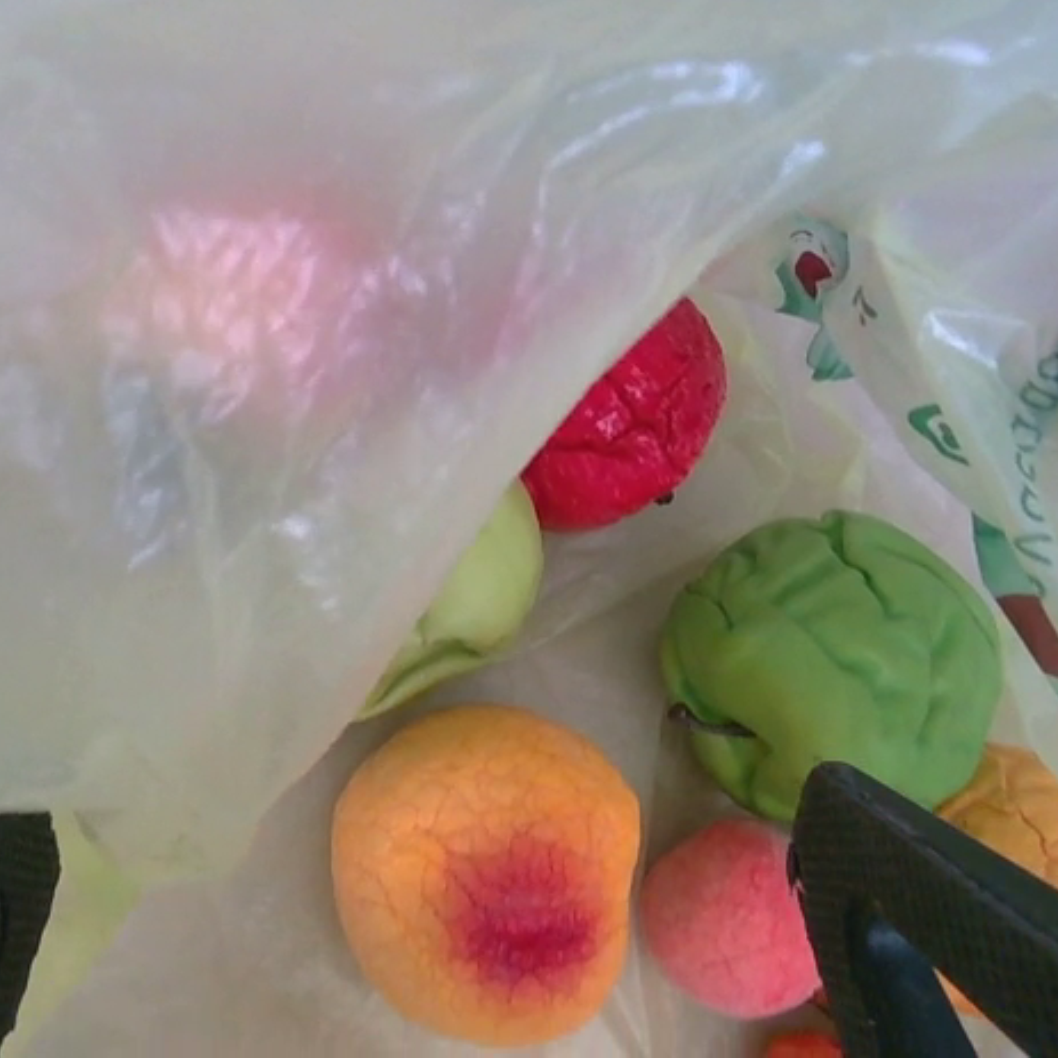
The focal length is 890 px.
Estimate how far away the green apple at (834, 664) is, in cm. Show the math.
Physical span ~ 7.2 cm
Edges: (666, 683), (1000, 647)
Span in pixels = sqrt((1000 - 666)**2 + (683 - 647)**2) = 336 px
Distance = focal length * physical span / span in pixels = 890 * 7.2 / 336 = 19.1 cm
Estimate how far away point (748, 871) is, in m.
0.201
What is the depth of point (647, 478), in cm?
19.0
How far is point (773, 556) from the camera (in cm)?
19.9
